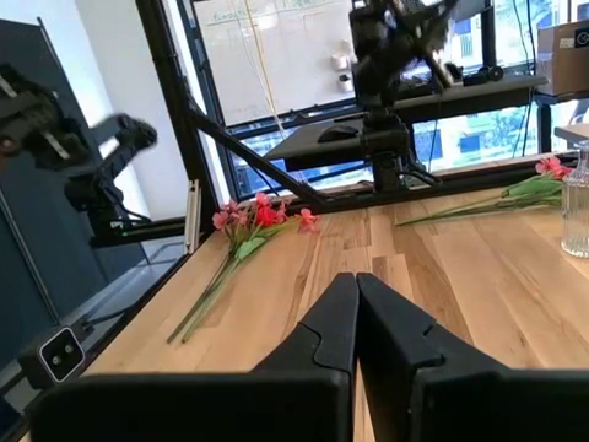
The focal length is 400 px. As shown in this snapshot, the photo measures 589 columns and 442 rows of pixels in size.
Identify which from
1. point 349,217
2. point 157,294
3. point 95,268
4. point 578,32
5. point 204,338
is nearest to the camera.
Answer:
point 204,338

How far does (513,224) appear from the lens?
1.815 feet

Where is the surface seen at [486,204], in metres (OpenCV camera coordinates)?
(0.320, -0.028, 0.641)

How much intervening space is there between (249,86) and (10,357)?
2.310m

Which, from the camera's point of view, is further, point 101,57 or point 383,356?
point 101,57

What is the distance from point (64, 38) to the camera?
9.710 feet

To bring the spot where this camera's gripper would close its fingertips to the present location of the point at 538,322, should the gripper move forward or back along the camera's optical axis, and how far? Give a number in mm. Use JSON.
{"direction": "forward", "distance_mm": 242}

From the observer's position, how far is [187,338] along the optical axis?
0.461 meters

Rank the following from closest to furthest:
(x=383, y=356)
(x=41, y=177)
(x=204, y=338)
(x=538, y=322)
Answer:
(x=383, y=356), (x=538, y=322), (x=204, y=338), (x=41, y=177)

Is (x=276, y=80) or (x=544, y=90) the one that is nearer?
(x=544, y=90)

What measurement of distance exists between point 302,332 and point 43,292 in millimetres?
2769

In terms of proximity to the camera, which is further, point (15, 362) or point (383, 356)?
point (15, 362)

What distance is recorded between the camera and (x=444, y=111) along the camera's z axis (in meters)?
1.029

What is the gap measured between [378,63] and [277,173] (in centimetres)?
28.3

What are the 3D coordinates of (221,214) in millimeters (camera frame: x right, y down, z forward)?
(-134, -13, 757)

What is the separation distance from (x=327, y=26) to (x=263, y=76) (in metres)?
0.621

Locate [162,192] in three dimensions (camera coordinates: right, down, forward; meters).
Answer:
(-1.148, -0.253, 3.587)

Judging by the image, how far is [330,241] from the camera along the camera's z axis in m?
0.643

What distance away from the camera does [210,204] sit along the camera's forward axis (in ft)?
2.662

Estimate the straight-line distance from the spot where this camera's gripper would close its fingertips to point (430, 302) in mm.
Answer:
343

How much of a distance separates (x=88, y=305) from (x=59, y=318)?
0.250 meters

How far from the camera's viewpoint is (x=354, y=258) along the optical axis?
1.851 ft

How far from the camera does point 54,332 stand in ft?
1.426

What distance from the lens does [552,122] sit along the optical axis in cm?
235.5

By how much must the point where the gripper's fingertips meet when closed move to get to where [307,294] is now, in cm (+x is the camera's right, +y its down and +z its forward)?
(-0.1, 7.2, 38.9)

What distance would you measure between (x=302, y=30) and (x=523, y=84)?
2403 mm

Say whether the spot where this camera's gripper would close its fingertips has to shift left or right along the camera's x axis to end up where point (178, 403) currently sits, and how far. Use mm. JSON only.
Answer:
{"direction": "left", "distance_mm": 28}
